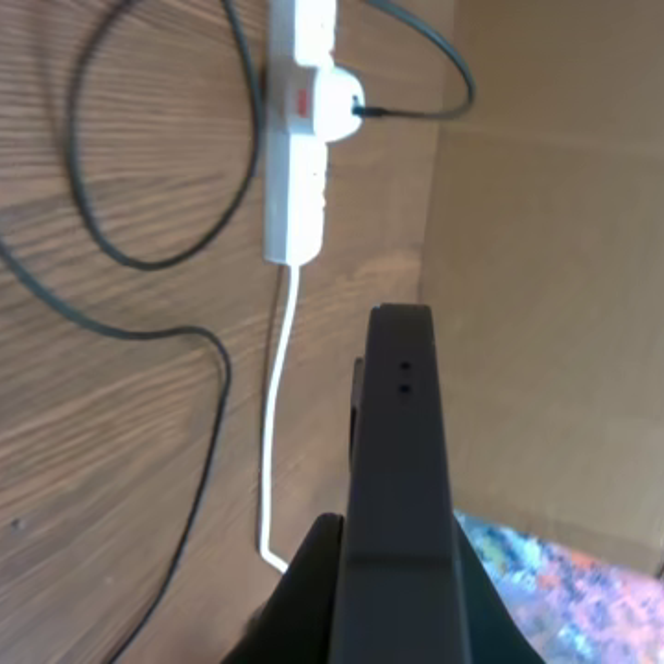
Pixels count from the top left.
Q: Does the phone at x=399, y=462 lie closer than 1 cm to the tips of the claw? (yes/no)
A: no
